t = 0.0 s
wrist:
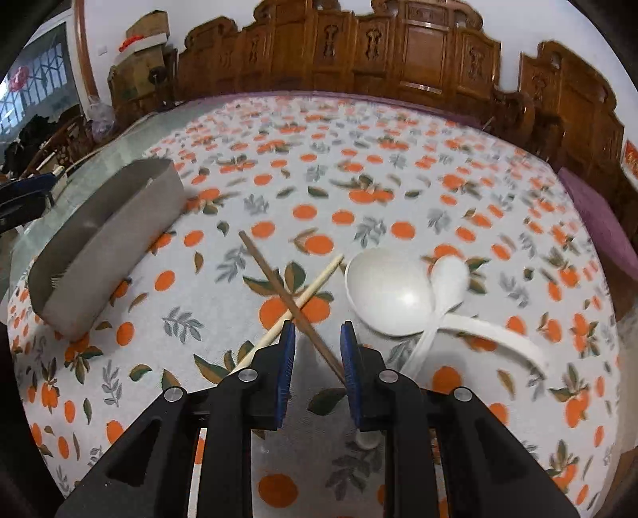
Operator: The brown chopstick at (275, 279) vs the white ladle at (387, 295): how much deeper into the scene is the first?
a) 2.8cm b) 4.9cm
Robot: a
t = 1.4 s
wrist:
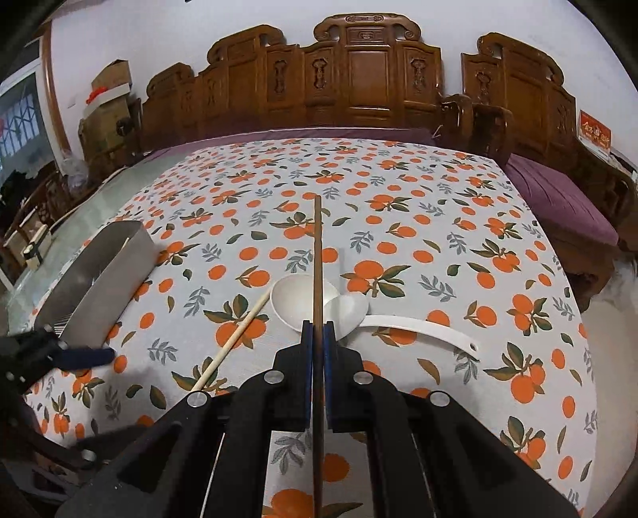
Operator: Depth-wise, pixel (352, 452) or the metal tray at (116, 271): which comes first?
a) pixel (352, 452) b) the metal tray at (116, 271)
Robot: a
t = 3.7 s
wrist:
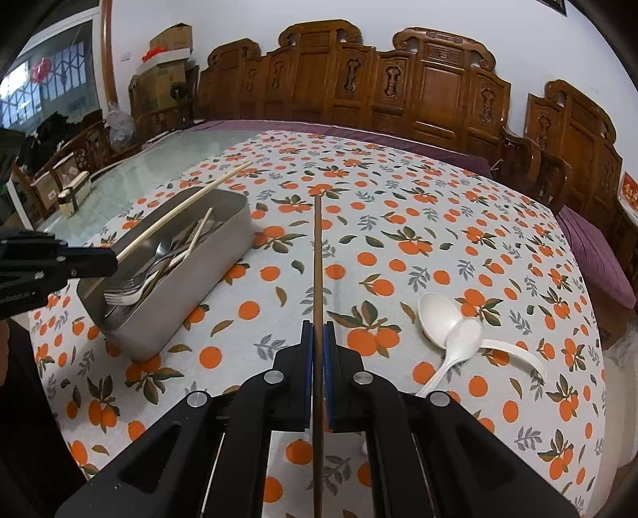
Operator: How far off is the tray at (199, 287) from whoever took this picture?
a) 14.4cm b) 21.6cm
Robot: b
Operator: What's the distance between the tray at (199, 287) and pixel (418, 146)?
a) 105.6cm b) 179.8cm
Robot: a
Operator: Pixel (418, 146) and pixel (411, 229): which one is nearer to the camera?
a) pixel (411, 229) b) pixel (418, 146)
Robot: a
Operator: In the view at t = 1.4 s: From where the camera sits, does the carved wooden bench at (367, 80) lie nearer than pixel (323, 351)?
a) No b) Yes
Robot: a
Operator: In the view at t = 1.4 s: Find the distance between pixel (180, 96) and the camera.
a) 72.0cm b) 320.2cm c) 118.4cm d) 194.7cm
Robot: c
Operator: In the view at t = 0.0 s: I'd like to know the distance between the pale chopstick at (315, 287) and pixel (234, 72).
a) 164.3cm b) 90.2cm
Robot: a
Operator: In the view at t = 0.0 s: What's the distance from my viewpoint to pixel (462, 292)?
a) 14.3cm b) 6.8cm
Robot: a
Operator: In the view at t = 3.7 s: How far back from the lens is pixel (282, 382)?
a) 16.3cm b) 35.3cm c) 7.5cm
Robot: c
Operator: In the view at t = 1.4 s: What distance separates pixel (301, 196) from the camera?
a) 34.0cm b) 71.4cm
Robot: a
